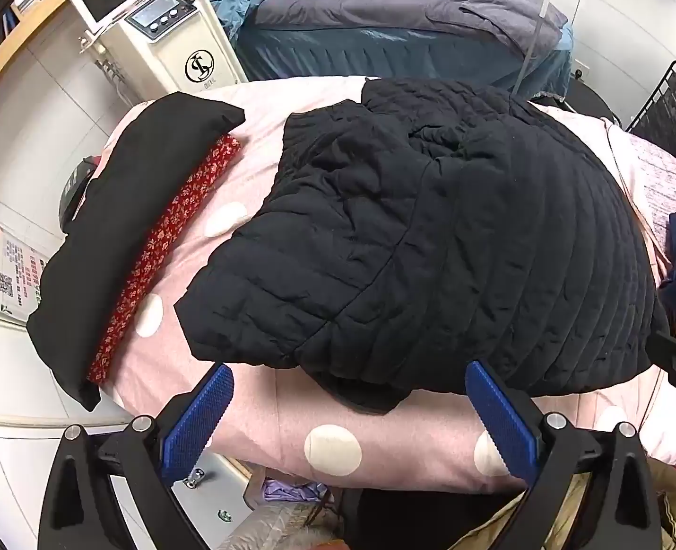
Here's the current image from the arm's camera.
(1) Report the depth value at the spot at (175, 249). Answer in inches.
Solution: Its depth is about 15.8 inches.
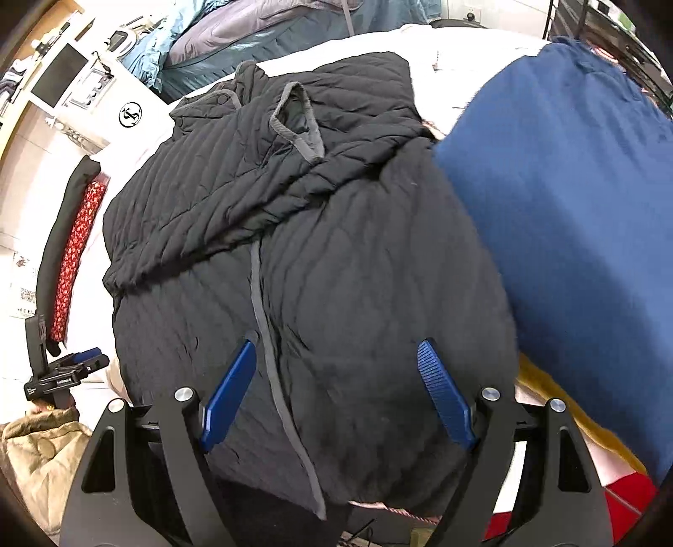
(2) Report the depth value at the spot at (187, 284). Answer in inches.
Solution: Its depth is about 10.1 inches.
